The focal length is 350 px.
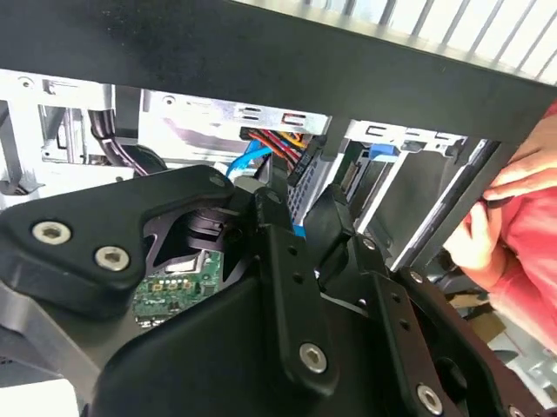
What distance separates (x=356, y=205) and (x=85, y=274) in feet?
0.635

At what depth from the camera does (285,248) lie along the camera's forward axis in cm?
9.3

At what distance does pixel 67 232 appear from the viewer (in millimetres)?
70

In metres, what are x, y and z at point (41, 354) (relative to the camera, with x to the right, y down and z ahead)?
(-0.046, 0.029, 0.067)

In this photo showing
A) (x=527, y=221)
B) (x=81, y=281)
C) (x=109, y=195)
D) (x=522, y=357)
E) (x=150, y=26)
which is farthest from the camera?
(x=522, y=357)

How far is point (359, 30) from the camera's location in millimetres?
143

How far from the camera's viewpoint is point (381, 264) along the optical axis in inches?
4.74

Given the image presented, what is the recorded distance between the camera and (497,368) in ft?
0.297

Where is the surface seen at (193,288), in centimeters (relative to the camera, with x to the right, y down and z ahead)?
(-11.2, 11.1, 46.1)

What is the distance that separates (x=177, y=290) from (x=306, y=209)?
278mm

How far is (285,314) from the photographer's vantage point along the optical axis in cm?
7.2

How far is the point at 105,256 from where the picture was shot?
2.73 inches

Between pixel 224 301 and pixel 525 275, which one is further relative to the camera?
pixel 525 275

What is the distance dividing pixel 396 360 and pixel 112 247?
0.215 ft

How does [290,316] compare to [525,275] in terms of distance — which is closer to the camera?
[290,316]

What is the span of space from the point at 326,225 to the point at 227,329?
0.256 ft

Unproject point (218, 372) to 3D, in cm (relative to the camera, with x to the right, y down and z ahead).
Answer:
(-1.1, 3.1, 6.3)

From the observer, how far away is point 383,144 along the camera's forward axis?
0.200 m

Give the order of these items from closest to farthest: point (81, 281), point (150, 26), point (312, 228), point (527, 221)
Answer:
point (81, 281)
point (150, 26)
point (312, 228)
point (527, 221)

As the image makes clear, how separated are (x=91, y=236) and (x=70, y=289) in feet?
0.040

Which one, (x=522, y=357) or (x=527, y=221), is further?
(x=522, y=357)

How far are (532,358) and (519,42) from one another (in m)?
2.013

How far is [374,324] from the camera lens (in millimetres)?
89
